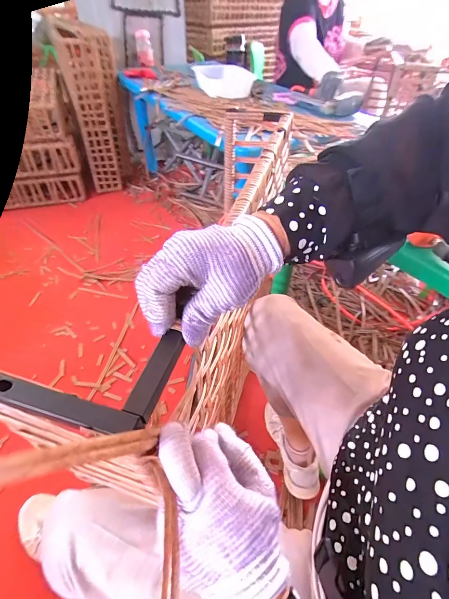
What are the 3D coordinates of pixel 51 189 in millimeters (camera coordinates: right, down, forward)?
(-851, -542, 1484)

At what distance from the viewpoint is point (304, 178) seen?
0.239 meters

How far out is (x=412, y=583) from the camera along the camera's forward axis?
141 millimetres

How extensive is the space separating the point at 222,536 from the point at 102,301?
101.6 cm

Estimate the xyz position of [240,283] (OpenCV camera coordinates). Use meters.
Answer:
(0.011, -0.011, 0.211)

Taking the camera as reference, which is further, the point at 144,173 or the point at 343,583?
the point at 144,173

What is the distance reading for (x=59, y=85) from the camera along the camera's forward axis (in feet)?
4.767

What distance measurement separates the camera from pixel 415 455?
0.554 ft

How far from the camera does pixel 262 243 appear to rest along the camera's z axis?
0.226 meters

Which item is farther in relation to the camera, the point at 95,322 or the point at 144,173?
the point at 144,173

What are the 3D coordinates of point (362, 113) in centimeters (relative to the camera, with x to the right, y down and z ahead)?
(47.2, -63.7, 103.1)

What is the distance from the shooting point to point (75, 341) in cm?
96.6

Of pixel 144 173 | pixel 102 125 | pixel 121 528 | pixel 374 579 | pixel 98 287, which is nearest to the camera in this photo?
pixel 374 579

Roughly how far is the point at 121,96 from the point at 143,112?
209 mm

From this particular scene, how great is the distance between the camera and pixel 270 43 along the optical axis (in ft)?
5.824

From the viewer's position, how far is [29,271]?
1.206m

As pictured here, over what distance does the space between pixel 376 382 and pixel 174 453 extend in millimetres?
349

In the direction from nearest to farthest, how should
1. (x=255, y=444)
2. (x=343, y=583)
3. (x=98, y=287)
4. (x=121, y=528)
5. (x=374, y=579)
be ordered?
(x=374, y=579), (x=343, y=583), (x=121, y=528), (x=255, y=444), (x=98, y=287)

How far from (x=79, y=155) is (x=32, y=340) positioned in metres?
0.945

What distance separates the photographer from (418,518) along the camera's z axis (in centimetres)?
15.2

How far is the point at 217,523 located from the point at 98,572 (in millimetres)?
220

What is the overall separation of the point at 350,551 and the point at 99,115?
5.399ft

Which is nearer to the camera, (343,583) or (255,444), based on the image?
(343,583)
